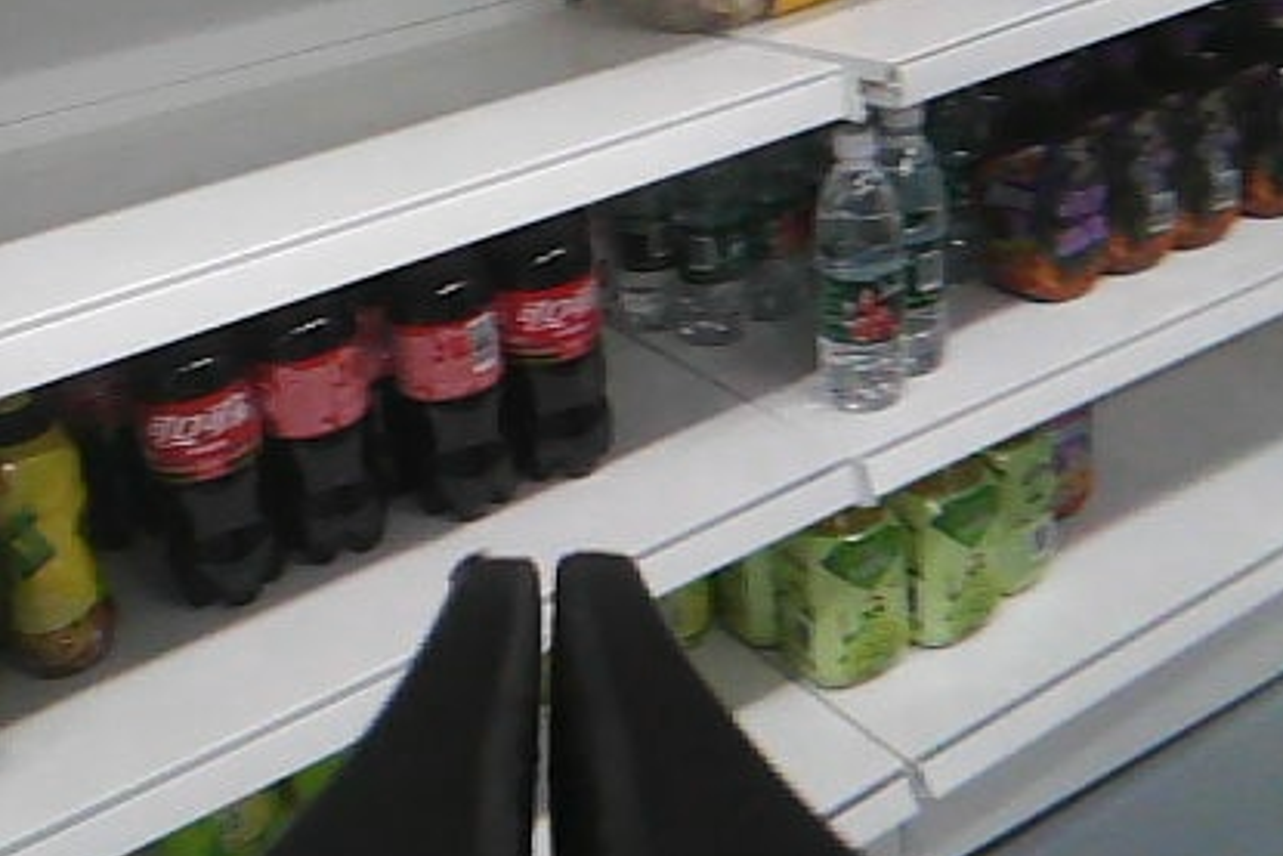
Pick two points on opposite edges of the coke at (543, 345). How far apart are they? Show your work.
True size ≈ 6.7 cm
Endpoints: (504, 350), (599, 340)
Size in pixels = √((599 − 504)² + (350 − 340)²) = 96 px
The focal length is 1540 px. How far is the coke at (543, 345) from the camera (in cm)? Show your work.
Distance from the camera = focal length × true size ÷ size in pixels = 1540 × 6.7 ÷ 96 = 107.5 cm
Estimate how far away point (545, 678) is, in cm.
10.2
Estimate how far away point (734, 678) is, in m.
1.29
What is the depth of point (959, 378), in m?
1.19
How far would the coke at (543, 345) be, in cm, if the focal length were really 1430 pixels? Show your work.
Distance from the camera = focal length × true size ÷ size in pixels = 1430 × 6.7 ÷ 96 = 99.8 cm
